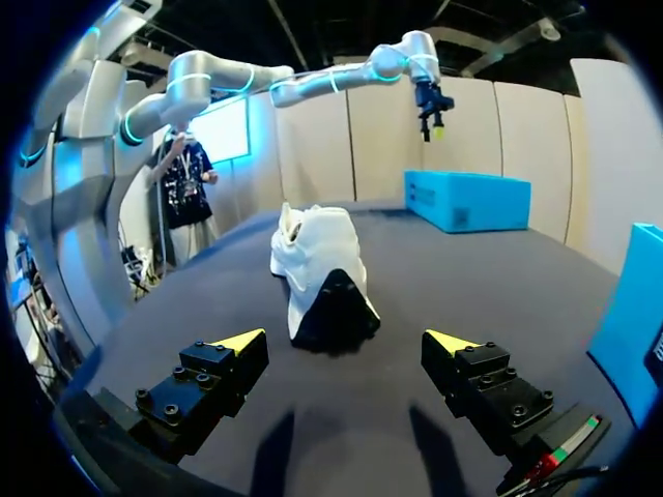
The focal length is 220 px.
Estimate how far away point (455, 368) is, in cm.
6.9
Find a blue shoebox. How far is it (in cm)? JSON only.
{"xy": [461, 202], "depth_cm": 44.8}
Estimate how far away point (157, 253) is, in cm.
211.2
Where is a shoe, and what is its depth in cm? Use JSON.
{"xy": [314, 240], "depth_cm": 16.4}
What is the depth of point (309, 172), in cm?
181.1
